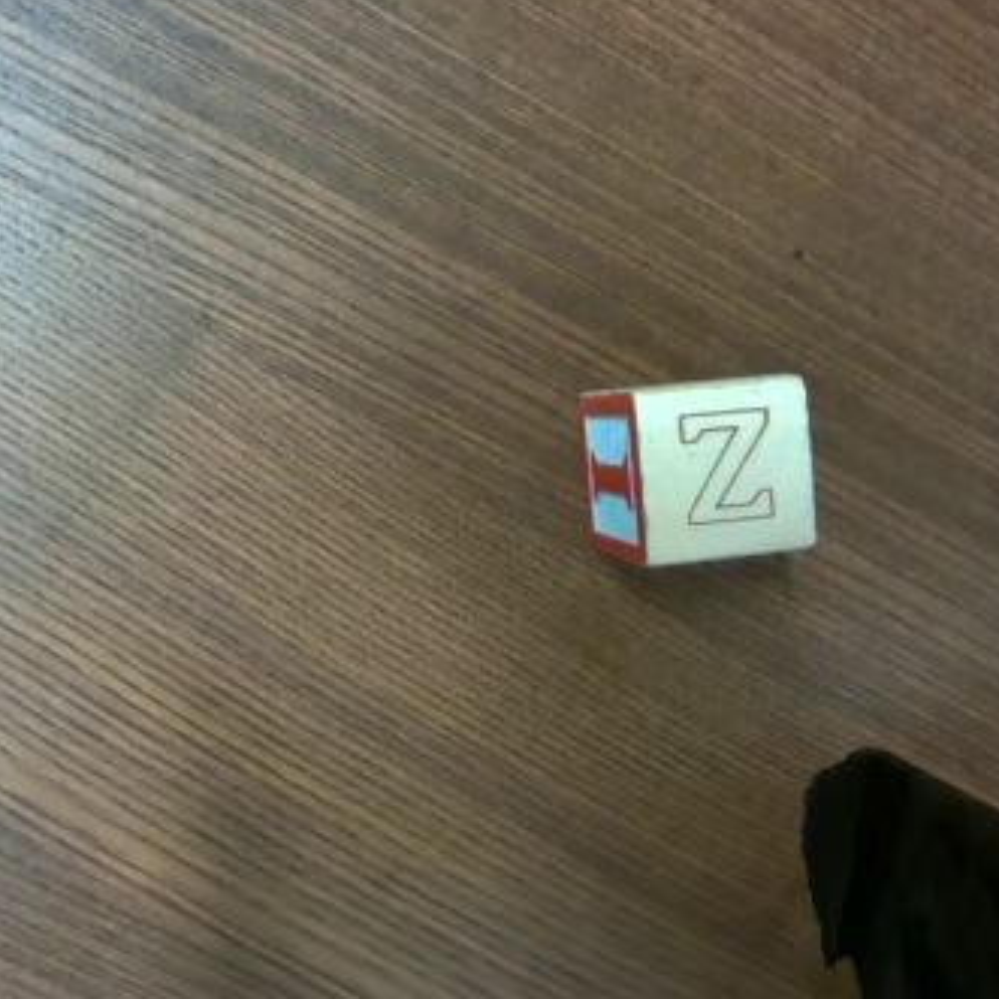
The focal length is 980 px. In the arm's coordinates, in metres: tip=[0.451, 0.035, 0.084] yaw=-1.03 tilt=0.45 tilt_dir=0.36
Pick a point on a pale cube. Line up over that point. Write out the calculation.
Pale cube: at (698, 445)
Spot straight below the gripper: (315, 625)
Offset right in the image: about 0.062 m
Offset up in the image: about 0.036 m
Image right, in the arm's axes = (cos(yaw), sin(yaw)) = (cos(-1.03), sin(-1.03)) = (0.515, -0.857)
Image up, in the arm's axes = (-sin(yaw), cos(yaw)) = (0.857, 0.515)
Move = offset right * image right + offset up * image up = 0.062 * (0.515, -0.857) + 0.036 * (0.857, 0.515) = (0.063, -0.035) m
New position = tip + move = (0.451, 0.035) + (0.063, -0.035) = (0.514, 0.000) m
Length of the move = sqrt(0.063^2 + (-0.035)^2) = 0.072 m
Lined up before moving (within 0.02 m)? 0.072 >= 0.02, so no
